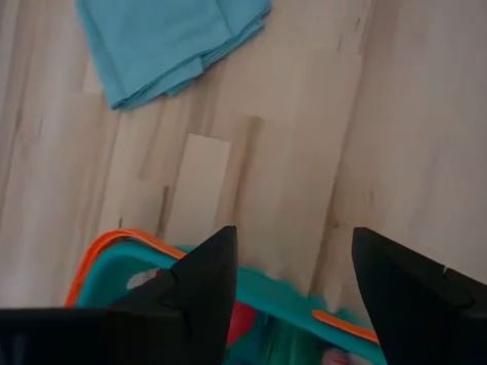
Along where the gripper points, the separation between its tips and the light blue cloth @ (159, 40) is 222 mm.
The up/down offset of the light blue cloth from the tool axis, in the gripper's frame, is 78 mm up.
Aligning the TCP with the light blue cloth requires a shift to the left.
